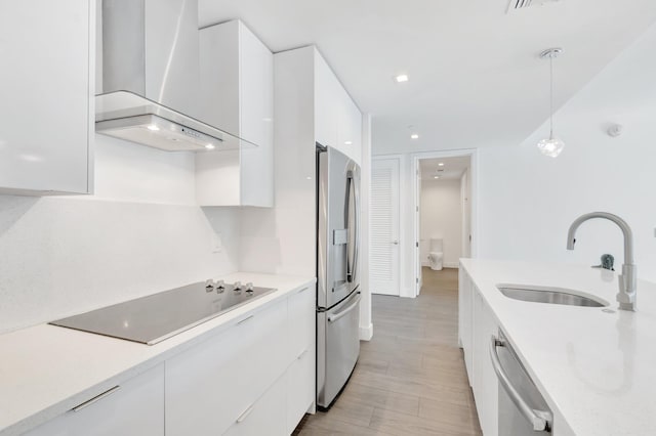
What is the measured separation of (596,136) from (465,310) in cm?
379

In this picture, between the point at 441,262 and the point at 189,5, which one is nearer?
the point at 189,5

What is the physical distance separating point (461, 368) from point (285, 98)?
2641 millimetres

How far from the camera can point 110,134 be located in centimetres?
143

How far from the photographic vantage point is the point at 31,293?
117 cm

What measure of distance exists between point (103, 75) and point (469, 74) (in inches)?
95.3

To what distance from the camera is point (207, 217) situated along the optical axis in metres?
2.04

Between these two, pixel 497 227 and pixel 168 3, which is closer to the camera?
pixel 168 3

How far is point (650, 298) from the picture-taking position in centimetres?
144

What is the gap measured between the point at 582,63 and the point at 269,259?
2.69m

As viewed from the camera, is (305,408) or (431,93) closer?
(305,408)

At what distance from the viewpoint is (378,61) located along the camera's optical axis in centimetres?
224

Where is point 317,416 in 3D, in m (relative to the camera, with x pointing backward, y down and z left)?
(-2.01, 1.31, 0.07)

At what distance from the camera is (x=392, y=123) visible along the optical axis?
3.65 metres

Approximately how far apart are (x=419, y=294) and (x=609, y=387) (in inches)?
189

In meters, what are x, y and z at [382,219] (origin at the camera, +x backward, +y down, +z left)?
(-5.12, 0.03, -0.92)

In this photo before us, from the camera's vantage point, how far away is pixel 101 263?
4.64ft

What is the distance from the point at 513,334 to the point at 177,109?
5.33 feet

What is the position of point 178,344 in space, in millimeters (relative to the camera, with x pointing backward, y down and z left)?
(-997, 413, 486)

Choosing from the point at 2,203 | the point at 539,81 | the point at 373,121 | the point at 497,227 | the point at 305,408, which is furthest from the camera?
the point at 497,227

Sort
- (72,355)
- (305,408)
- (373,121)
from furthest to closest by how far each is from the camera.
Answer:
1. (373,121)
2. (305,408)
3. (72,355)

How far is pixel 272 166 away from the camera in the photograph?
212 centimetres

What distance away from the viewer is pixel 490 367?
1436 millimetres
